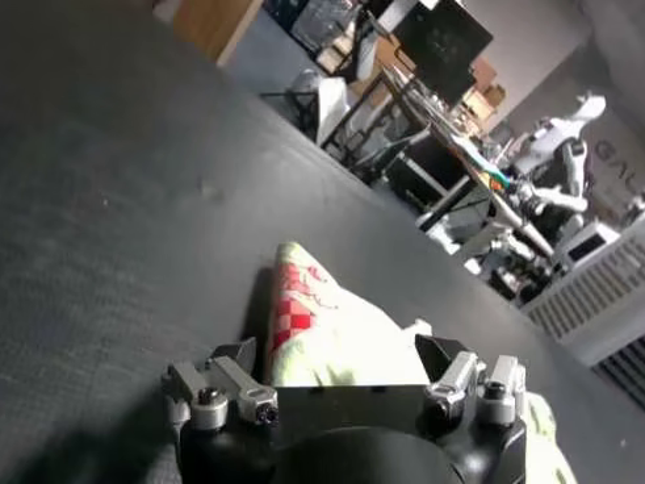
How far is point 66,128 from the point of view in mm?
264

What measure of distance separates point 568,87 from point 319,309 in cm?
846.9

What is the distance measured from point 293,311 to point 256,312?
33mm

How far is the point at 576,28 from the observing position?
6973 millimetres

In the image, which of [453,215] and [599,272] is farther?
[453,215]

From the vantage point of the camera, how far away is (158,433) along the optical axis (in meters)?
0.177

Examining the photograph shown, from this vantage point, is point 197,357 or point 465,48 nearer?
point 197,357

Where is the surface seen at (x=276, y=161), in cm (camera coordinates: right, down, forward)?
(-4.8, -8.4, 45.1)

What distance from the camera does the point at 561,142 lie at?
2.630 m

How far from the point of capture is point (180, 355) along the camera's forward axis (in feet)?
0.690

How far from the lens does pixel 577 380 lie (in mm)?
674

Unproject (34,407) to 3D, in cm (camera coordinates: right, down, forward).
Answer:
(-10.3, 5.9, 15.3)

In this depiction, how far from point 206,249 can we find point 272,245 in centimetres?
6.9

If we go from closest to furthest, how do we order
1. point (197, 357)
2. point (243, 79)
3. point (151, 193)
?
point (197, 357) → point (151, 193) → point (243, 79)

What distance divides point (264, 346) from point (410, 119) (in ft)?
7.067

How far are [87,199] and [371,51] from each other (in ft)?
12.223

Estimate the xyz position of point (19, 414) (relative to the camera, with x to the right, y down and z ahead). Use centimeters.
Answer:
(-10.6, 6.0, 14.8)

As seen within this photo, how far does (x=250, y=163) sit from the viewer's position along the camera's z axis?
406mm

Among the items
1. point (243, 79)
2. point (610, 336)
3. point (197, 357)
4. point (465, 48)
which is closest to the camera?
point (197, 357)

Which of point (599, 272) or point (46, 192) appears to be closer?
point (46, 192)

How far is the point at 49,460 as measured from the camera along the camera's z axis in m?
0.146

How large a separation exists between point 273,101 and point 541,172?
2.000 meters

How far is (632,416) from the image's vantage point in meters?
0.753
